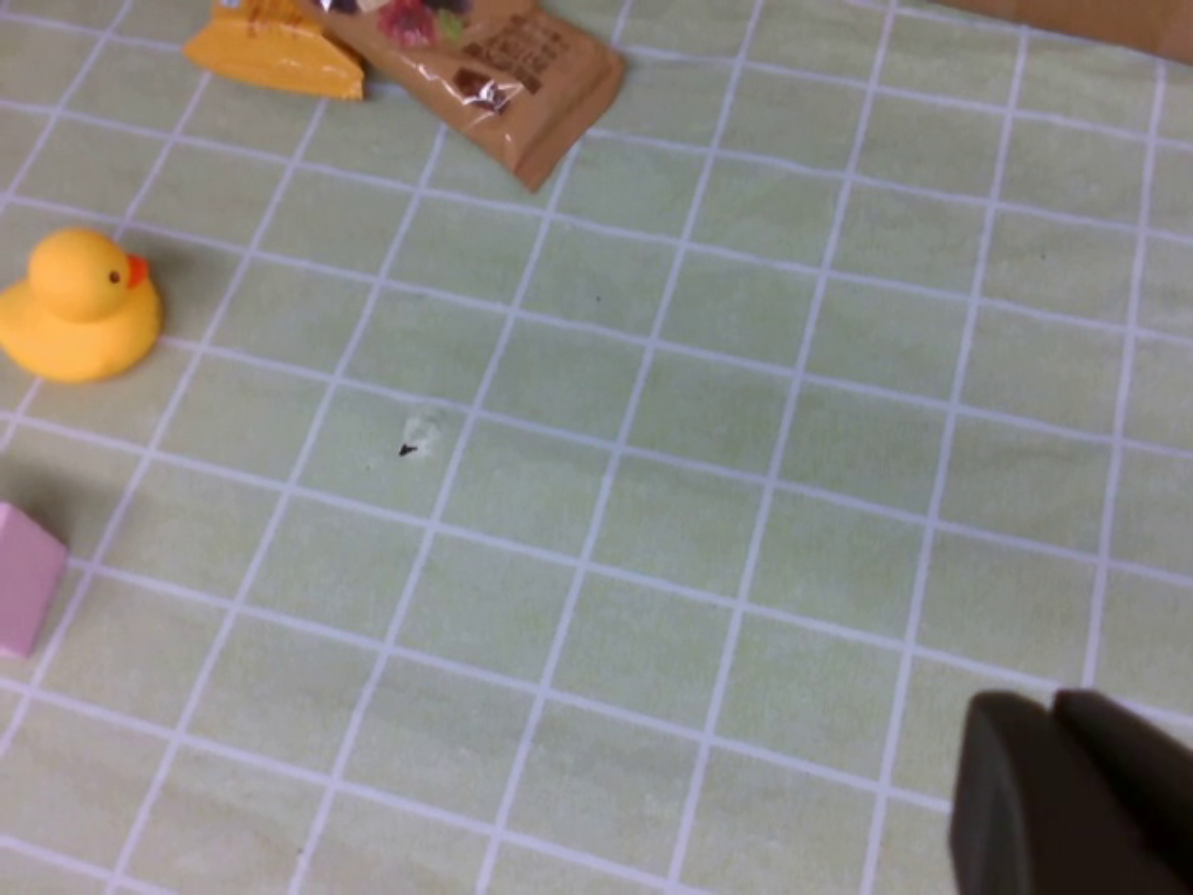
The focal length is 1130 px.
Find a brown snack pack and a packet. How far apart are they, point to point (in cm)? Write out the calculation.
Brown snack pack: at (504, 69), depth ≈ 40.0 cm
Packet: at (258, 41), depth ≈ 41.1 cm
Gap across the image ≈ 9.1 cm
Depth gap = 41.1 − 40.0 = 1.1 cm
Straight-line distance = √(gap across the image² + depth gap²) = √(9.1² + 1.1²) = 9.2 cm
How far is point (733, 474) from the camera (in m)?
0.34
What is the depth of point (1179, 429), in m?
0.34
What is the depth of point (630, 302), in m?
0.37
